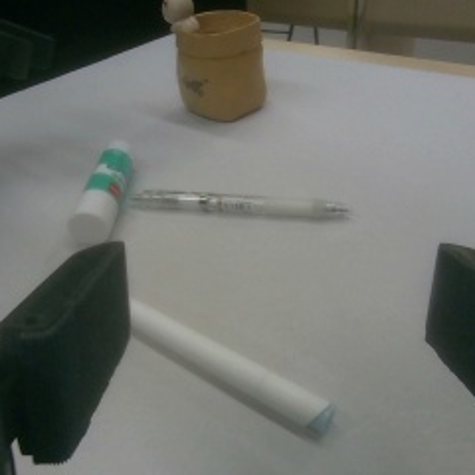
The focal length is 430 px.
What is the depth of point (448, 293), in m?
0.09
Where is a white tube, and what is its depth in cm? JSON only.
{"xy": [226, 367], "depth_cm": 18.4}
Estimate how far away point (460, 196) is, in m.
0.27
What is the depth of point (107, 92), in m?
0.49
